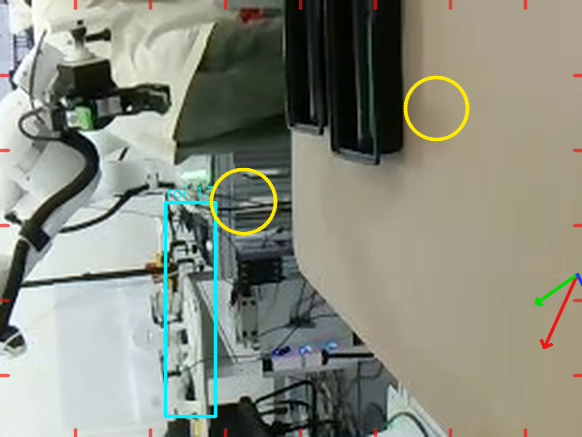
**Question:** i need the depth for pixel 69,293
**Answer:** About 9.0 feet.

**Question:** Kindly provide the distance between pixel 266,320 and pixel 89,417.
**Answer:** About 3.0 feet.

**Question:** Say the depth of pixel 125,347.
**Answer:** About 9.0 feet.

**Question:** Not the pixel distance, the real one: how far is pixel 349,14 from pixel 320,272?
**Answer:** About 1.2 feet.

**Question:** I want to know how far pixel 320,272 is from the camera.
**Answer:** About 3.4 feet.

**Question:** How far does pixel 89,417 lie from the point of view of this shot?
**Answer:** About 8.8 feet.

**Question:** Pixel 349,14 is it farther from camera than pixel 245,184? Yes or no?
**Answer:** No.

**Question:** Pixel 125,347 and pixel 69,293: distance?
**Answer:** About 0.9 feet.

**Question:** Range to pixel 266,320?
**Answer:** About 11.0 feet.

